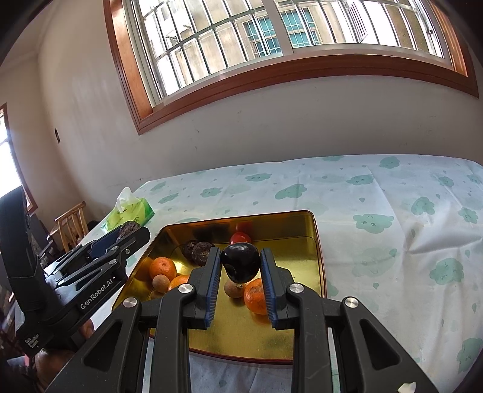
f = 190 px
Prompt: If someone denied that the small dark glossy fruit located at [240, 258] is nearer the camera than the red tomato located at [238, 236], would they be right or wrong?
Response: Wrong.

Prompt: Would `dist(the red tomato located at [238, 236]) < dist(the small dark glossy fruit located at [240, 258])` evaluate to true, with dist measured from the camera?
Response: No.

